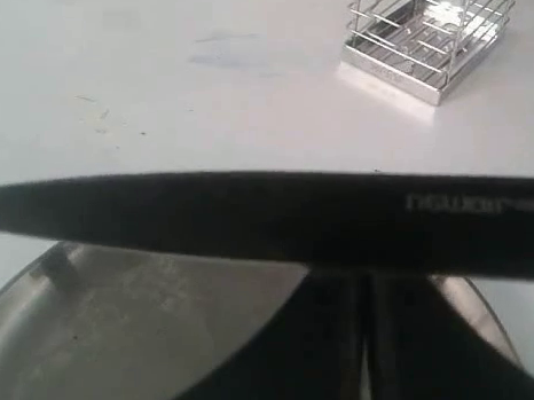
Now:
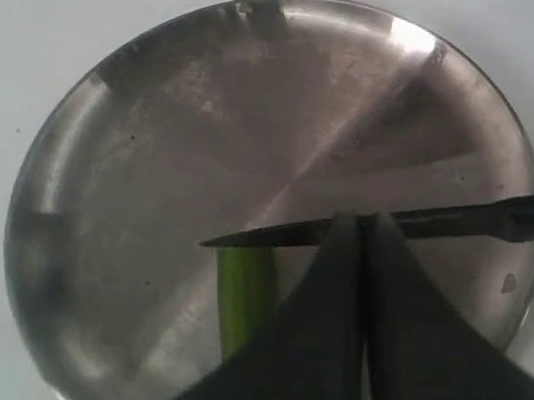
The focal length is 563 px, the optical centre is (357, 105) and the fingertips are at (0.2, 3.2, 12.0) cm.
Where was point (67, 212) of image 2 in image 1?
out of view
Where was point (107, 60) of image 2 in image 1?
[50, 252]
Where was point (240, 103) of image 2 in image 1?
[209, 304]
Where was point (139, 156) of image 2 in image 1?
[80, 361]
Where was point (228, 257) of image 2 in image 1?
out of view
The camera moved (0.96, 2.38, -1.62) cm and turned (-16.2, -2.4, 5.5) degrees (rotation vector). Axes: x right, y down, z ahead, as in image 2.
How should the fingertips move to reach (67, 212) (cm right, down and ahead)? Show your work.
Same point in image 1: out of view, so can't triangulate
Depth ~ 28.4 cm
Right of the camera ~ -14.5 cm
Down from the camera ~ 5.3 cm
Offset = (right, down, depth) - fingertips = (-14.5, 5.3, 28.4) - (0.2, 3.2, 12.0) = (-14.7, 2.1, 16.4) cm
Between the fingers? no
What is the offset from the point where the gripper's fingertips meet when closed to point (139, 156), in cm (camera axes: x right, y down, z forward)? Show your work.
Same point in image 1: (80, 361)
Lens distortion: small
With the camera's turn undone = (80, 361) rotated by (16.2, 2.4, -5.5) degrees = (146, 205)
Disparity in y = 205 - 156 = 49 px
Pixels from centre = 205 - 105 = 100 px
Depth = (focal length * move down - pixels from centre * move ahead) / disparity = (563 * 2.38 - 100 * (-1.62)) / 49 = (1339.94 - (-162)) / 49 = 1501.94 / 49 = 30.7 cm
Right of the camera = (x - centre x) * depth / focal length = (139 - 357) * 30.7 / 563 = -11.9 cm
Down from the camera = (y - centre y) * depth / focal length = (156 - 105) * 30.7 / 563 = 2.8 cm
Offset = (right, down, depth) - fingertips = (-11.9, 2.8, 30.7) - (0.2, 3.2, 12.0) = (-12.1, -0.4, 18.7) cm
Between the fingers? no
